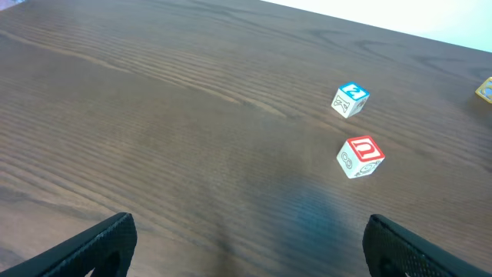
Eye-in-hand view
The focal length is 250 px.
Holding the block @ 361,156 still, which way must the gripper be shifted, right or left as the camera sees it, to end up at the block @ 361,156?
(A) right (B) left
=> A
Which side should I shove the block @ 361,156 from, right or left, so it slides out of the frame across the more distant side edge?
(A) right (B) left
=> A
